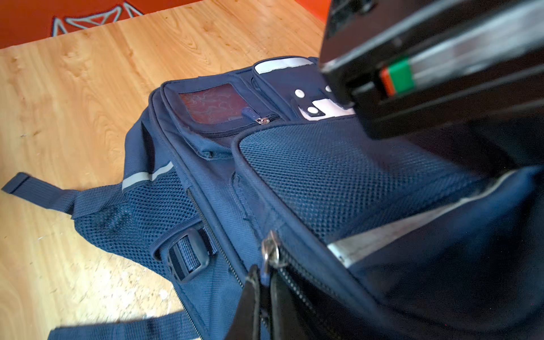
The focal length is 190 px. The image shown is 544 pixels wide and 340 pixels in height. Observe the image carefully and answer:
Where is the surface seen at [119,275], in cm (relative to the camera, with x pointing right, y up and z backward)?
(-16.4, -11.7, -21.3)

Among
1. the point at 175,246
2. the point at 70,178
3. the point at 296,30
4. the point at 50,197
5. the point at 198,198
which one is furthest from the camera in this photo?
the point at 296,30

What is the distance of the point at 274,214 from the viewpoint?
0.313 ft

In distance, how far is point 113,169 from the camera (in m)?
0.268

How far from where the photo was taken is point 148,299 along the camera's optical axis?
0.676 ft

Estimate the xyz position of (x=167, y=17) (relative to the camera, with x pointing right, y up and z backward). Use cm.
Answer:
(-23.0, 32.2, -44.6)

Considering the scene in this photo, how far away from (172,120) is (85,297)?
198mm

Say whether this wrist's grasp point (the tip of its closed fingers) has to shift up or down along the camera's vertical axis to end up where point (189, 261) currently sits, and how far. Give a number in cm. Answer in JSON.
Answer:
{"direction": "down", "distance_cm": 3.0}

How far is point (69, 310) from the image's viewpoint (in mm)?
195

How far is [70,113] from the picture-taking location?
302 mm

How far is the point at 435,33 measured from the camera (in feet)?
0.113

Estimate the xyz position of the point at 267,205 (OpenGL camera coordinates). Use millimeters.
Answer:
(1, -21, -100)

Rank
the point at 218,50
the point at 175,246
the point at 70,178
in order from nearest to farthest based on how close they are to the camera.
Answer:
the point at 175,246 < the point at 70,178 < the point at 218,50

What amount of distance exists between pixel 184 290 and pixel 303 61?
1.084 feet

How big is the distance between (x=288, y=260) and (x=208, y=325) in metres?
0.133

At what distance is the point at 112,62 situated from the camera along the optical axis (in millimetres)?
362

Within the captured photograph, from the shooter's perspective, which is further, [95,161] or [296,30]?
[296,30]

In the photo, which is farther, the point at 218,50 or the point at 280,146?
the point at 218,50

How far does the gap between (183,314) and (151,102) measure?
0.752 feet

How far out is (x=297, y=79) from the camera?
0.291 meters

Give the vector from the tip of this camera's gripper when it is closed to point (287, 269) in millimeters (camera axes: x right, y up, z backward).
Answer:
(10, 9, 14)

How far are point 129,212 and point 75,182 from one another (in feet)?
0.401

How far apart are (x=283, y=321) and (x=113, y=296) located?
0.238m

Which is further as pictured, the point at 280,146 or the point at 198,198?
the point at 198,198

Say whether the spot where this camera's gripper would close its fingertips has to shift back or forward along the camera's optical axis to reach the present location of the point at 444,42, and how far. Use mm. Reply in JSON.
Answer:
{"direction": "back", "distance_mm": 60}

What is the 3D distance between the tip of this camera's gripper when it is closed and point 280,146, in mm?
72

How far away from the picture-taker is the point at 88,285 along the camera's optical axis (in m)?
0.206
